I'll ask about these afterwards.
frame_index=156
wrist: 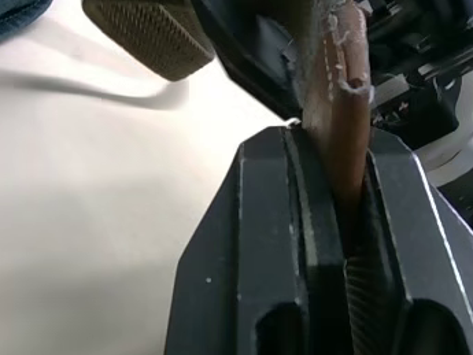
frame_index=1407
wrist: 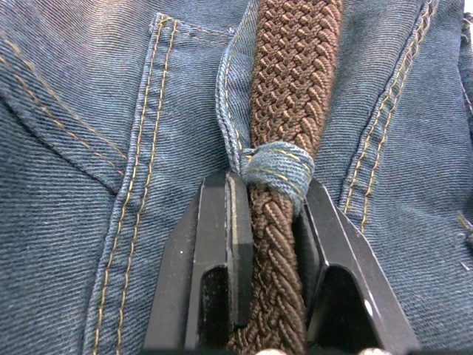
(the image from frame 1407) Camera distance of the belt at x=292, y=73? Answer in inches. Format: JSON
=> {"answer_in": 3.5}
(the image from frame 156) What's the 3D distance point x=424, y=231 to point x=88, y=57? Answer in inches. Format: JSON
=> {"answer_in": 10.1}
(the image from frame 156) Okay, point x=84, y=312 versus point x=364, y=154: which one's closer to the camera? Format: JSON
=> {"answer": "point x=364, y=154"}
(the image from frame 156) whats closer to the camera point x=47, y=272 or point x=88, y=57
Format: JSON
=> {"answer": "point x=47, y=272"}
